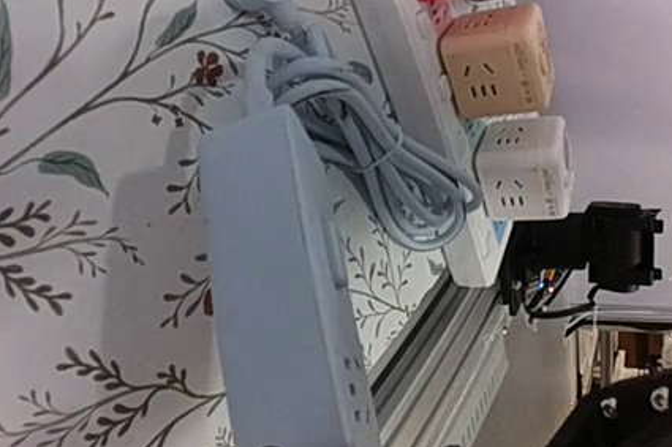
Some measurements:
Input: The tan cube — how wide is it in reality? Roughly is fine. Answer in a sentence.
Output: The real width of the tan cube is roughly 6 centimetres.
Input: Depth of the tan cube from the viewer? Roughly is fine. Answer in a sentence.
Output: Along the camera's viewing axis, the tan cube is 30 centimetres out.
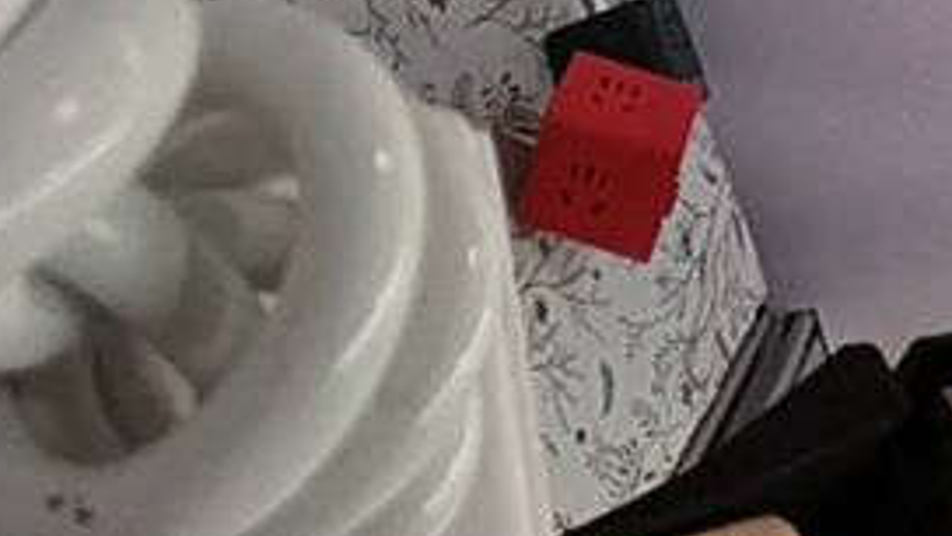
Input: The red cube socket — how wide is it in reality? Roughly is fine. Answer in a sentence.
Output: The real width of the red cube socket is roughly 6 centimetres.
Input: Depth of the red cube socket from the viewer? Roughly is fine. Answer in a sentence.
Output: Along the camera's viewing axis, the red cube socket is 47 centimetres out.
